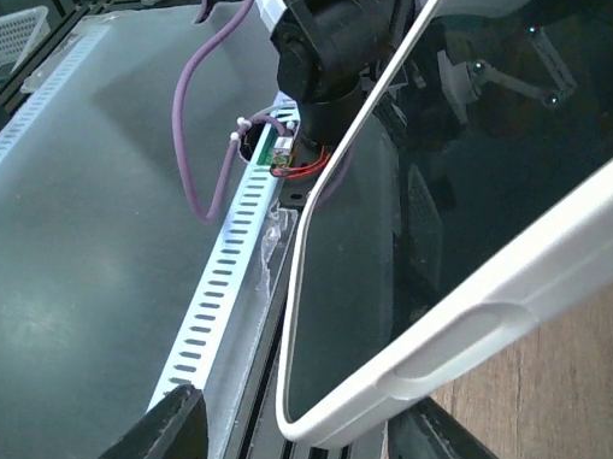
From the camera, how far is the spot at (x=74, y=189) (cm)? Depth: 51.2 centimeters.
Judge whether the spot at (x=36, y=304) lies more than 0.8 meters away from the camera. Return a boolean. False
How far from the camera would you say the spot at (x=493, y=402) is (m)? Roughly 0.304 meters from the viewpoint.
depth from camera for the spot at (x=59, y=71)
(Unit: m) Somewhere near 0.682 meters.
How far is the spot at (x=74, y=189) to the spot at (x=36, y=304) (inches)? Estimated: 5.7 inches.
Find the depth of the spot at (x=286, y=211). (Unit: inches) About 17.0 inches from the camera.
